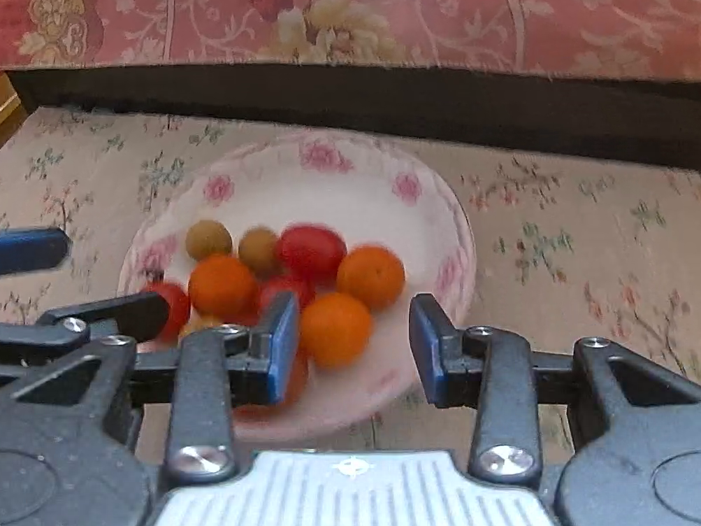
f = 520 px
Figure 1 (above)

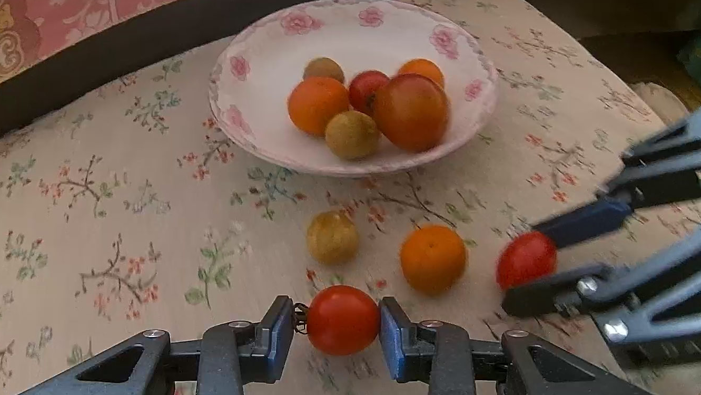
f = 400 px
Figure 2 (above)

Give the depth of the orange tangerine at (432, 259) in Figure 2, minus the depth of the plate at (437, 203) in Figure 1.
-3.7 inches.

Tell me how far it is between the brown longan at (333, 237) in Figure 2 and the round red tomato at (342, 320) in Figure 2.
About 2.0 inches.

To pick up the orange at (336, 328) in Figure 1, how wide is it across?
About 1.3 inches.

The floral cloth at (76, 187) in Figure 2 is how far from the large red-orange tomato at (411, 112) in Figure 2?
About 8.8 inches.

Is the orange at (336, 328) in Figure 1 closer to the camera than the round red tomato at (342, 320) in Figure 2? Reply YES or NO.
NO.

